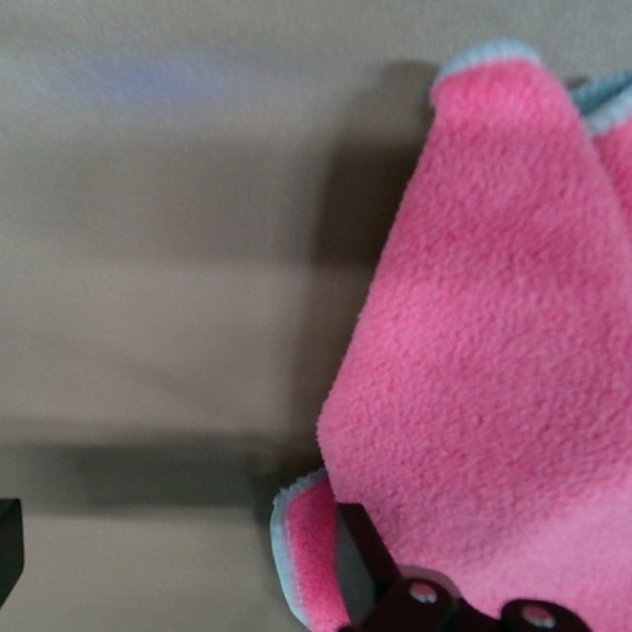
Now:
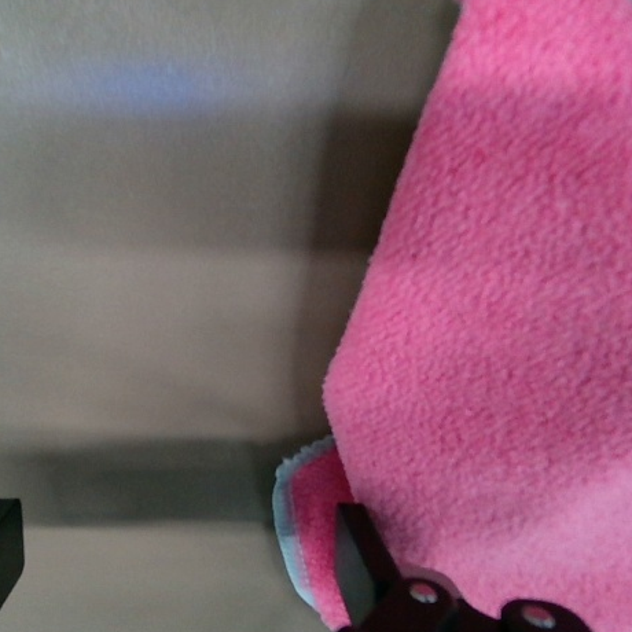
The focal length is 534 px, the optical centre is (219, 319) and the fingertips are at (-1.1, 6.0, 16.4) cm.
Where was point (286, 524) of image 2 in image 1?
[282, 548]
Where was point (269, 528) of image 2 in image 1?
[266, 547]
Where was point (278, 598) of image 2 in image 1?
[273, 613]
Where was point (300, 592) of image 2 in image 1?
[294, 611]
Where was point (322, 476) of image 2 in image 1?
[315, 504]
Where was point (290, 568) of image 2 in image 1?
[285, 588]
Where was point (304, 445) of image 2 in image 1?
[300, 476]
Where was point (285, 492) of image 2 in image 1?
[281, 518]
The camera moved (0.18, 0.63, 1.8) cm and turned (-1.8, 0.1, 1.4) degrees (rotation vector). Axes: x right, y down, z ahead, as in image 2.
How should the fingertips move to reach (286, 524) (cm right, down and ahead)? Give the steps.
In image 1: (282, 548)
Lens distortion: small
Corrected for the turn = (282, 548) rotated by (1.8, -0.1, -1.4) degrees = (286, 527)
Shift in y = 527 - 524 = 3 px, too small to triangulate
Depth: about 15.8 cm
Right of the camera = (x - centre x) * depth / focal length = (286 - 219) * 15.8 / 534 = 2.0 cm
Down from the camera = (y - centre y) * depth / focal length = (524 - 319) * 15.8 / 534 = 6.1 cm
Offset = (right, down, depth) - fingertips = (2.0, 6.1, 15.8) - (-1.1, 6.0, 16.4) = (3.1, 0.1, -0.6) cm
Would closing now pinch that exact spot? maybe
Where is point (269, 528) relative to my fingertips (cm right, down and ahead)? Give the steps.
In image 1: (266, 547)
Lens distortion: small
Corrected for the turn = (266, 547) rotated by (1.8, -0.1, -1.4) degrees = (270, 526)
Shift in y = 526 - 528 = -2 px, too small to triangulate
Depth: about 16.8 cm
Right of the camera = (x - centre x) * depth / focal length = (269 - 219) * 16.8 / 534 = 1.6 cm
Down from the camera = (y - centre y) * depth / focal length = (528 - 319) * 16.8 / 534 = 6.6 cm
Offset = (right, down, depth) - fingertips = (1.6, 6.6, 16.8) - (-1.1, 6.0, 16.4) = (2.7, 0.6, 0.4) cm
Would closing now pinch that exact spot? maybe
